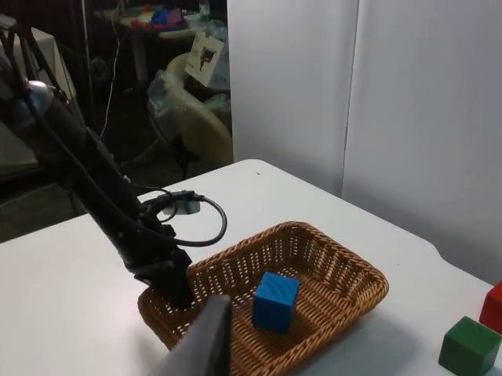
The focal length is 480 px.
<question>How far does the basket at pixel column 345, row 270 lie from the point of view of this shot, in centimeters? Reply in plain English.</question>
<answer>The basket at pixel column 345, row 270 appears at a camera distance of 68.7 centimeters.</answer>
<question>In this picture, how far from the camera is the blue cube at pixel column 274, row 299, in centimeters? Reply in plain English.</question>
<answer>The distance between the lens and the blue cube at pixel column 274, row 299 is 60.9 centimeters.</answer>
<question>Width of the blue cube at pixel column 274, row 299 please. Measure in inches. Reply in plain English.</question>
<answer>The blue cube at pixel column 274, row 299 has a width of 2.1 inches.</answer>
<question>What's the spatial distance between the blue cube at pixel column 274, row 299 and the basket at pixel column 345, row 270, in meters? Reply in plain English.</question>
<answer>The distance of the blue cube at pixel column 274, row 299 from the basket at pixel column 345, row 270 is about 0.134 meters.</answer>
